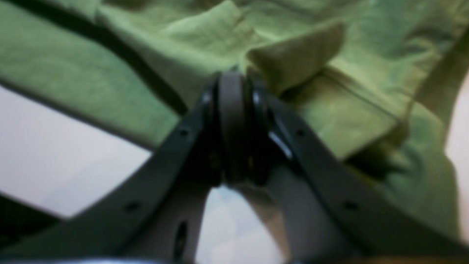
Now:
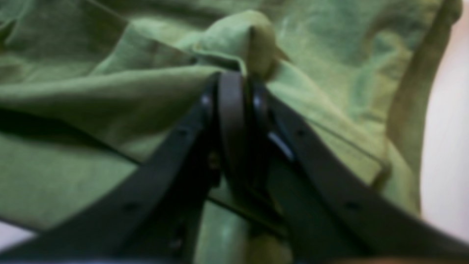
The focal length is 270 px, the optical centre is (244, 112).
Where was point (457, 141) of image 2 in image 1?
out of view
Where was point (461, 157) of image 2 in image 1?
out of view
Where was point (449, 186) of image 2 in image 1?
out of view
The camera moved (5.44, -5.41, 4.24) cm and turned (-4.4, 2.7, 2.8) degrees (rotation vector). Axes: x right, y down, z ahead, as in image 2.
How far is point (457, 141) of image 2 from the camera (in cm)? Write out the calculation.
In image 1: out of view, so can't triangulate
Estimated depth ≈ 13.3 cm
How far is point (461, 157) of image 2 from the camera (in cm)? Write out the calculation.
In image 1: out of view, so can't triangulate
Estimated depth ≈ 13.1 cm
